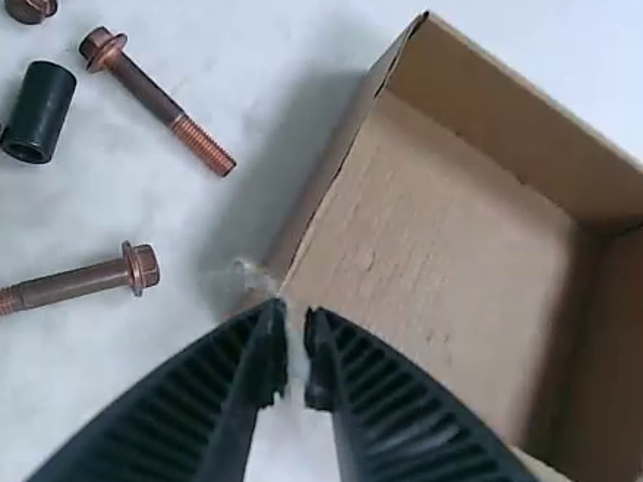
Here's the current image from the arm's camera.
Please report the distance between the lens and the spot at pixel 103,267. Report lengths in cm. 22.2 centimetres
What is the depth separation between the spot at pixel 199,216 and the spot at pixel 598,210, the farther of the two? Report lengths in cm. 6.3 centimetres
Calculate the distance from the spot at pixel 199,216 to the spot at pixel 510,394. Report lengths in cm. 14.9 centimetres
Guess how far the spot at pixel 381,235 is from the lens. Report lengths in cm. 27.8 centimetres
Guess how far the spot at pixel 284,76 is from the lens. Report lengths in cm. 28.3 centimetres
How far from the camera would you say the spot at pixel 510,394 is? Report lengths in cm. 28.0 centimetres
